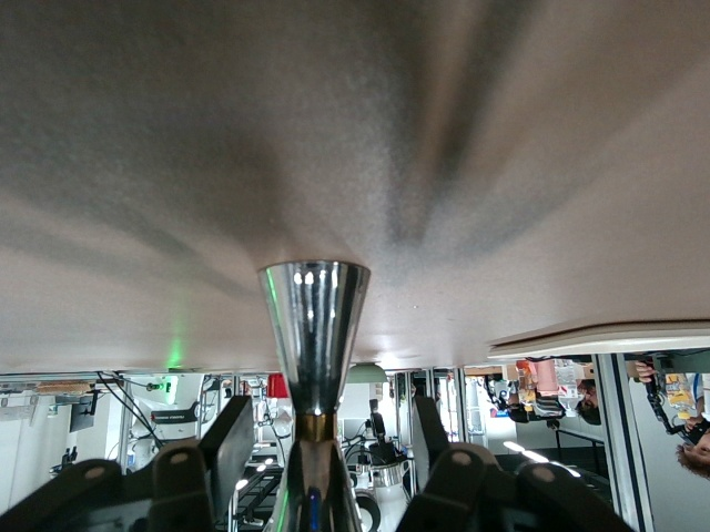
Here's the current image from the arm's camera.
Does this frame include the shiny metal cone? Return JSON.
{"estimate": true}
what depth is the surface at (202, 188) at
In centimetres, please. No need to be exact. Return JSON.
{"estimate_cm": 9}
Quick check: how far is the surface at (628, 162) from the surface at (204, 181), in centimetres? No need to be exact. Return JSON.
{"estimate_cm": 8}
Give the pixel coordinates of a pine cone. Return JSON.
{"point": null}
